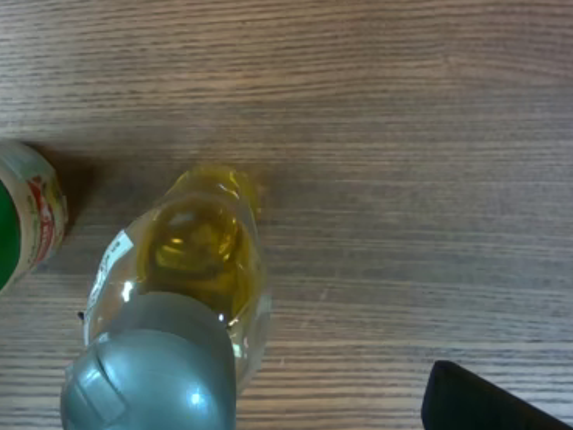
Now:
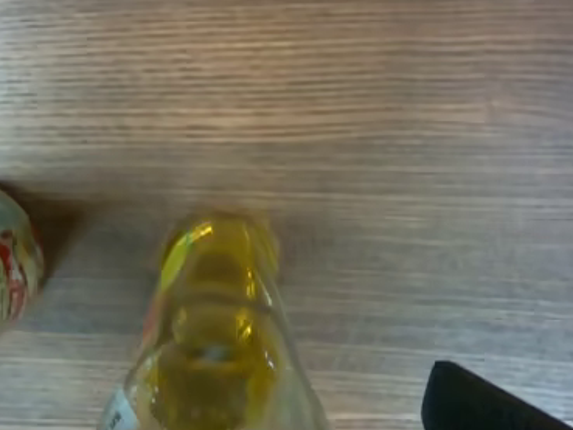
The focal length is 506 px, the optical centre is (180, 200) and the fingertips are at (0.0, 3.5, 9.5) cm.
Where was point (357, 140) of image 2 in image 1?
[334, 96]
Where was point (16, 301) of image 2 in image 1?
[46, 235]
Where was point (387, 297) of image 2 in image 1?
[366, 233]
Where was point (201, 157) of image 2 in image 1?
[200, 115]
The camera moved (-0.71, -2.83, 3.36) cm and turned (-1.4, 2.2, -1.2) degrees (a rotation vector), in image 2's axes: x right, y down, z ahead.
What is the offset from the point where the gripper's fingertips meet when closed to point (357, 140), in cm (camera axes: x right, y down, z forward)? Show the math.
Match in image 1: (334, 96)
Lens distortion: small
Without the rotation = (334, 96) rotated by (1.4, -2.2, 1.2) degrees = (316, 87)
Shift in y = 87 - 140 = -53 px
Pixels from centre = 87 - 200 = -113 px
Depth = (focal length * move down - pixels from centre * move ahead) / shift = (506 * (-2.83) - (-113) * 3.36) / (-53) = (-1431.98 - (-379.68)) / (-53) = -1052.3 / (-53) = 19.9 cm
Right of the camera = (x - centre x) * depth / focal length = (357 - 180) * 19.9 / 506 = 7.0 cm
Down from the camera = (y - centre y) * depth / focal length = (140 - 200) * 19.9 / 506 = -2.4 cm
From the fingertips = (right, down, depth) - fingertips = (7.0, -2.4, 19.9) - (0.0, 3.5, 9.5) = (7.0, -5.9, 10.4) cm
Would closing now pinch that exact spot? no
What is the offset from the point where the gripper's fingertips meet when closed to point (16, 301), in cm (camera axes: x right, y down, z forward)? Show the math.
Match in image 1: (46, 235)
Lens distortion: small
Without the rotation = (46, 235) rotated by (1.4, -2.2, 1.2) degrees = (25, 220)
Shift in y = 220 - 301 = -81 px
Pixels from centre = 220 - 200 = 20 px
Depth = (focal length * move down - pixels from centre * move ahead) / shift = (506 * (-2.83) - 20 * 3.36) / (-81) = (-1431.98 - 67.2) / (-81) = -1499.18 / (-81) = 18.5 cm
Right of the camera = (x - centre x) * depth / focal length = (16 - 180) * 18.5 / 506 = -6.0 cm
Down from the camera = (y - centre y) * depth / focal length = (301 - 200) * 18.5 / 506 = 3.7 cm
From the fingertips = (right, down, depth) - fingertips = (-6.0, 3.7, 18.5) - (0.0, 3.5, 9.5) = (-6.0, 0.2, 9.0) cm
Would closing now pinch that exact spot? no
